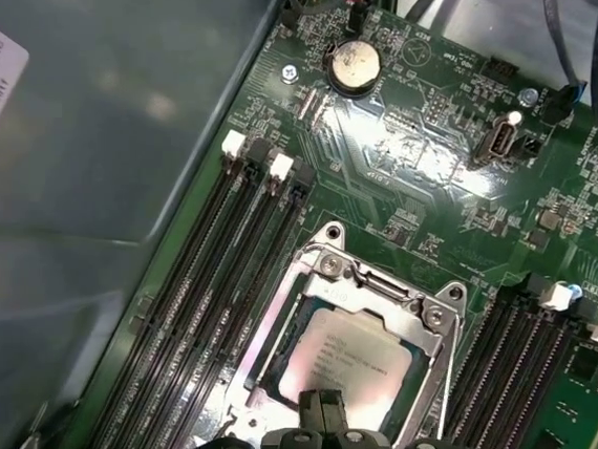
**depth of the spot at pixel column 40, row 157
(Unit: cm) No need to be exact. Write numbers in words.**
Nine centimetres.

**What is the Euclidean distance between the socket at column 372, row 284 and the cpu at column 355, row 361? (Unit: cm) No need to be exact. Write numbers in words.**
Three centimetres.

**Range to the cpu at column 355, row 361? (Unit: cm) No need to be exact. Write numbers in words.**
Sixteen centimetres.

**Estimate depth: the socket at column 372, row 284. (Unit: cm) No need to be exact. Write numbers in words.**
Seventeen centimetres.

**Give me the depth of the spot at pixel column 176, row 135. (Unit: cm) No need to be exact. Write numbers in words.**
Fifteen centimetres.

**How far is the spot at pixel column 434, row 93 from me, looking through this camera? (Unit: cm) No need to be exact. Write numbers in words.**
Eighteen centimetres.

